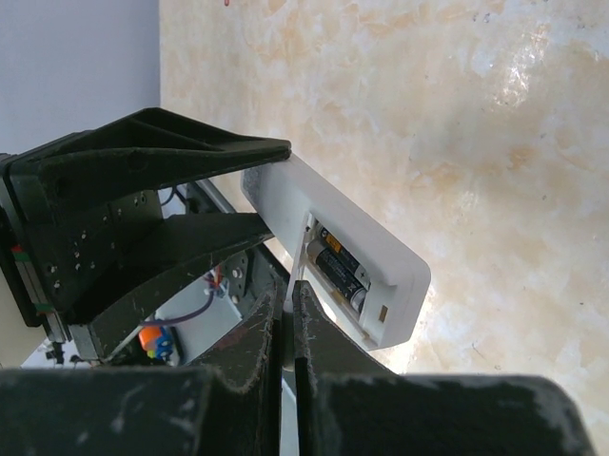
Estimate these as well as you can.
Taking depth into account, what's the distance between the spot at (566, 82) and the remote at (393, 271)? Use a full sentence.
The direct distance between the spot at (566, 82) and the remote at (393, 271) works out to 12.9 cm.
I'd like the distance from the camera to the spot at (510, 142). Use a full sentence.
Measured from the camera, the spot at (510, 142) is 21.2 cm away.
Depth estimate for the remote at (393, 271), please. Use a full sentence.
The z-distance from the camera to the remote at (393, 271) is 13.9 cm.
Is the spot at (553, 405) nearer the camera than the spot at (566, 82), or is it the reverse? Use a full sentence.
For the spot at (553, 405) versus the spot at (566, 82), closer to the camera is the spot at (553, 405).
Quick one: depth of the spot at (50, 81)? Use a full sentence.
From where the picture was taken, the spot at (50, 81) is about 62.1 cm away.
